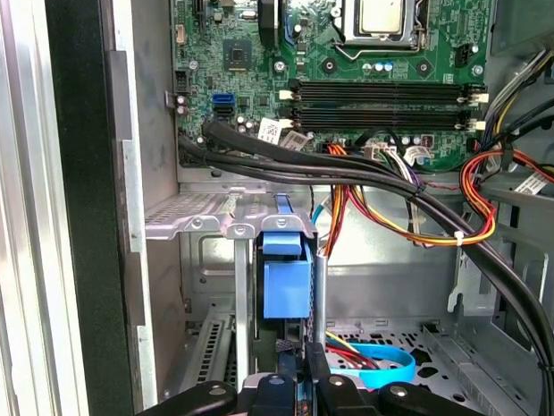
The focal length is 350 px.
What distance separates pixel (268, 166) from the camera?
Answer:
Its depth is about 22.2 centimetres.
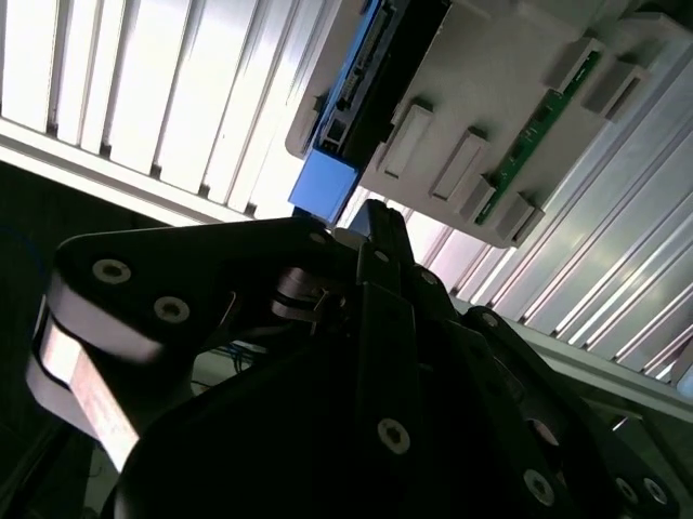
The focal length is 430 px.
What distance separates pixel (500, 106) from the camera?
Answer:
Its depth is about 30.6 centimetres.
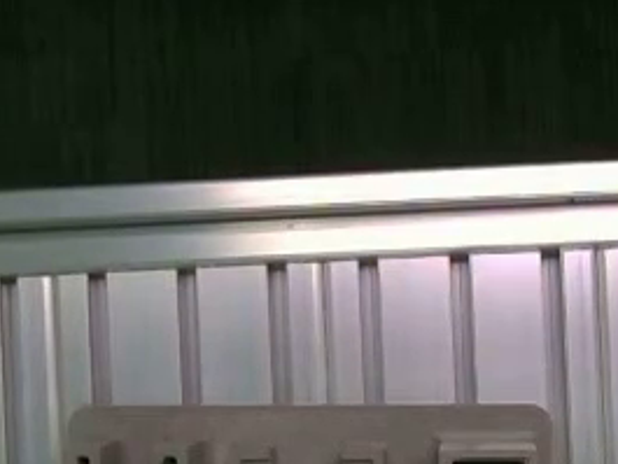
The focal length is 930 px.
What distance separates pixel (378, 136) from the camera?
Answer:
Its depth is about 123.4 centimetres.
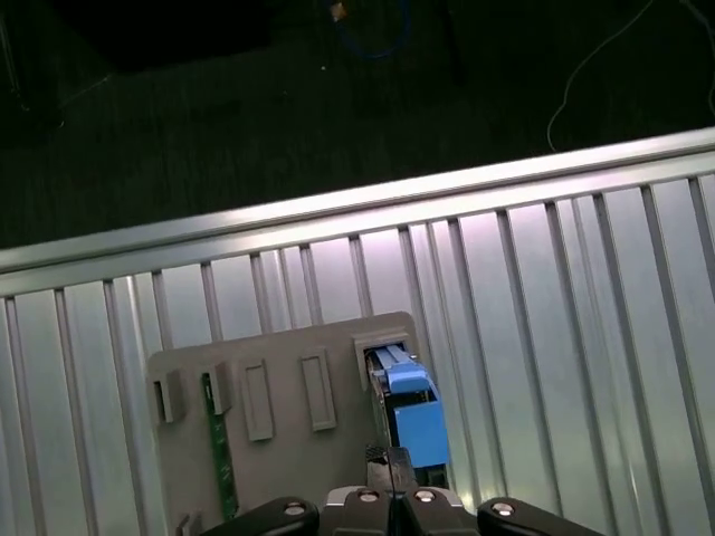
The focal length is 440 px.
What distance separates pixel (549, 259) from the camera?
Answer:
Its depth is about 35.0 centimetres.
